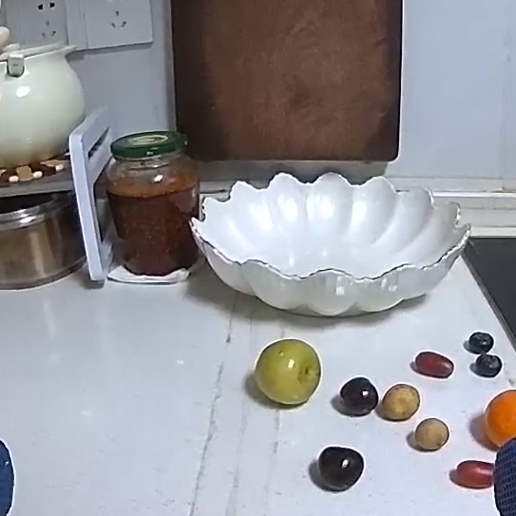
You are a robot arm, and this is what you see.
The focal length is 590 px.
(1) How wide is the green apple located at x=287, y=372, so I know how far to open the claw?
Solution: 4.9 cm.
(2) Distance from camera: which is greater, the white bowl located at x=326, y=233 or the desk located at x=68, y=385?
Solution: The white bowl.
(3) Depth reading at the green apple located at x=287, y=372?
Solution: 40.8 cm.
